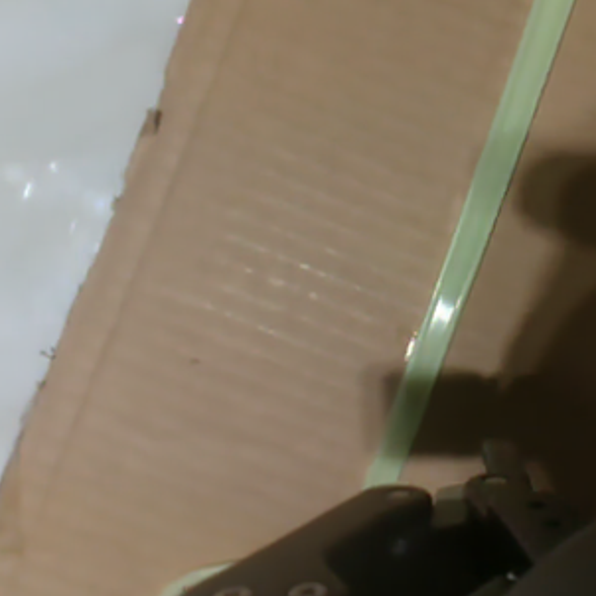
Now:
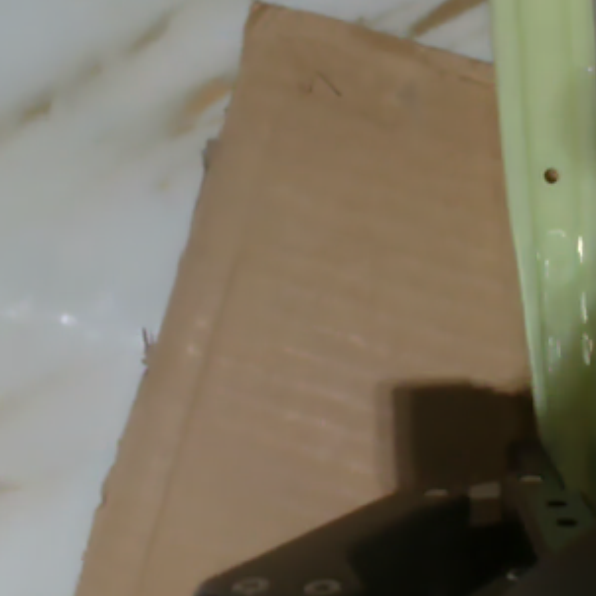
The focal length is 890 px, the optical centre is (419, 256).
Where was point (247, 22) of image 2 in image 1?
out of view
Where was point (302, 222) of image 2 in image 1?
out of view
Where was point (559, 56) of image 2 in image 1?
out of view
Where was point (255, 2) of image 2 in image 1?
out of view
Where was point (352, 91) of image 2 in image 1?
out of view
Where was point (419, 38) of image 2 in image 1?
out of view
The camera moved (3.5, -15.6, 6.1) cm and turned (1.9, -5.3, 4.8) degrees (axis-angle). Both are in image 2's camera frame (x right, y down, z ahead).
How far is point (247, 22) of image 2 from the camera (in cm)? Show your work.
In image 1: out of view, so can't triangulate
Estimated depth ≈ 23.7 cm
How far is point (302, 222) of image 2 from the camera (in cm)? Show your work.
In image 1: out of view, so can't triangulate
Estimated depth ≈ 23.5 cm
